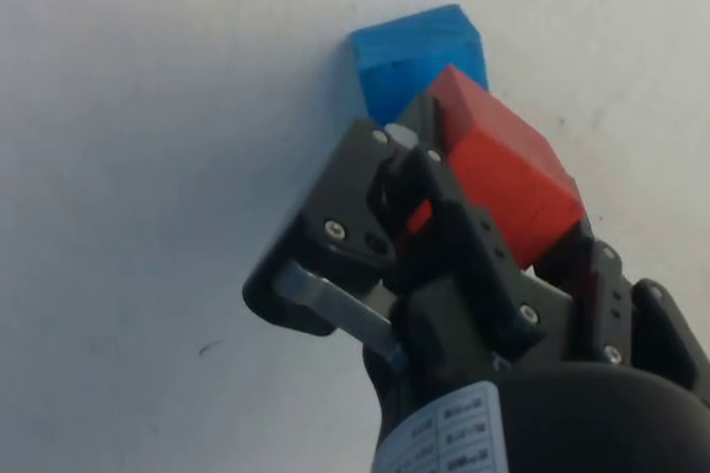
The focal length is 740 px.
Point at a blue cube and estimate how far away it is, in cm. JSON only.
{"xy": [413, 58], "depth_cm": 29.2}
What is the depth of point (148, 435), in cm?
45.2
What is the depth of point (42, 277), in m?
0.384
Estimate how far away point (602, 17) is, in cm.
34.7
